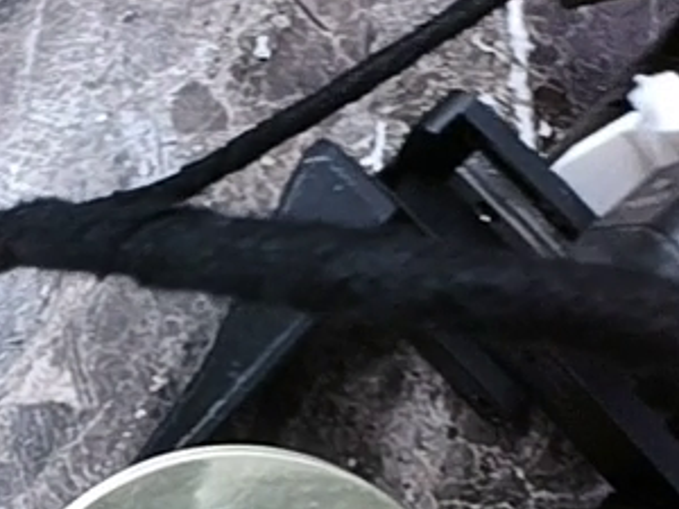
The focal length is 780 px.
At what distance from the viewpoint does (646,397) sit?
132mm

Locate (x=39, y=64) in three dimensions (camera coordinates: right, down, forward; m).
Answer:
(-0.083, -0.056, 0.205)

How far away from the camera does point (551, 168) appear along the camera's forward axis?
146mm

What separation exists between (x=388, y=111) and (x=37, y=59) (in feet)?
0.33

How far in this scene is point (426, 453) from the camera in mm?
192

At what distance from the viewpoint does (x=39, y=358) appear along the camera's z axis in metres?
0.18

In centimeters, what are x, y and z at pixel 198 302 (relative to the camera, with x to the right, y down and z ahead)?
(-3.5, 1.2, 19.2)

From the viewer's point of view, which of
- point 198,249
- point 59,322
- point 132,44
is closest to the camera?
point 198,249

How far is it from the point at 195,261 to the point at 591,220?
100 mm

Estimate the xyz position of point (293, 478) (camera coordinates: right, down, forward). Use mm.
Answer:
(-7, 36, 120)

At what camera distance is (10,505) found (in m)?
0.17

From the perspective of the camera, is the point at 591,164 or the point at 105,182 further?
the point at 105,182

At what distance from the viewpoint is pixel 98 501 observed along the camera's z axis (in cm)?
11.1

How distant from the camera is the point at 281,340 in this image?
0.14 metres

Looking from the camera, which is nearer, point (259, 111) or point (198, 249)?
point (198, 249)

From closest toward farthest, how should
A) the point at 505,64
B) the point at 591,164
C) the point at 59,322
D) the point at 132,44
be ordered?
the point at 591,164 → the point at 59,322 → the point at 132,44 → the point at 505,64

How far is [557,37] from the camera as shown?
0.25m

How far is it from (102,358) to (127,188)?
0.149 ft

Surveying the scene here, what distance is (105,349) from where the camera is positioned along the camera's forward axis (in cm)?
18.3

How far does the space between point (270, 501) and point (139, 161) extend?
0.11 meters

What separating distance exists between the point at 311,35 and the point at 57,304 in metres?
0.11

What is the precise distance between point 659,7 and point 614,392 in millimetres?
191
